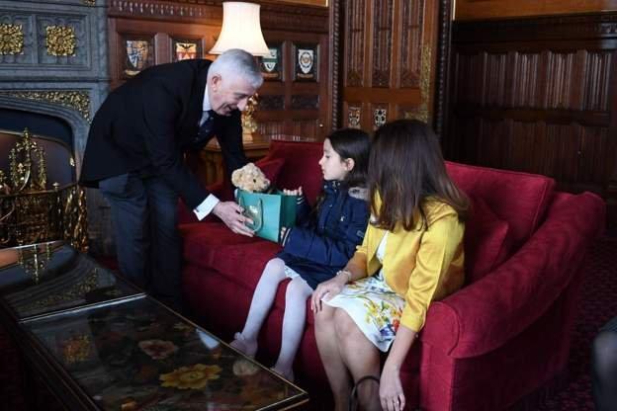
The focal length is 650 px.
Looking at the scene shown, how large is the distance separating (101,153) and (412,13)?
3.03 meters

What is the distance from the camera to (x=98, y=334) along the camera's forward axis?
1920 mm

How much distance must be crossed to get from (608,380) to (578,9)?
4.41m

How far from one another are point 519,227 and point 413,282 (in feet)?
2.05

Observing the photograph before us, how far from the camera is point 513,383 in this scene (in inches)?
84.4

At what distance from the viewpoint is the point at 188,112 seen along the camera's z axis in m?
2.64

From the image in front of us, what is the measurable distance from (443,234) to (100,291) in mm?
1219

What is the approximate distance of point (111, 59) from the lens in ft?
13.6

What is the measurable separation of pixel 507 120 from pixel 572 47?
0.86 meters

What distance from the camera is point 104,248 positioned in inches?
171

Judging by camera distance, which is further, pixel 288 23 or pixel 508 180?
pixel 288 23

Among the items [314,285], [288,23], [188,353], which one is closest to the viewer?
[188,353]

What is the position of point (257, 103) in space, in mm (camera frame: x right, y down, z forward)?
(-394, -791, 4988)

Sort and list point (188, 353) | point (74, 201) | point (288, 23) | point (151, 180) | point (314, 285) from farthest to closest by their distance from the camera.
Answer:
point (288, 23) > point (74, 201) > point (151, 180) > point (314, 285) > point (188, 353)

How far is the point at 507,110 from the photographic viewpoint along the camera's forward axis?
5.93 m

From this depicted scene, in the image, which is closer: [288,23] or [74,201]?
[74,201]

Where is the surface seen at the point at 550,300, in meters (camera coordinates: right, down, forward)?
(0.79, 0.31, 2.12)

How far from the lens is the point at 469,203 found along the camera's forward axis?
1.97 metres

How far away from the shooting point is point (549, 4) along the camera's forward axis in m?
5.52

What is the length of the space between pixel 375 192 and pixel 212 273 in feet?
3.93

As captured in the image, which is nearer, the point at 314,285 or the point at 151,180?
the point at 314,285

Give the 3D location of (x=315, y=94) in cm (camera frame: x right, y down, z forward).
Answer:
(6, -93, 542)

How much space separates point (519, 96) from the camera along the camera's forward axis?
5836mm
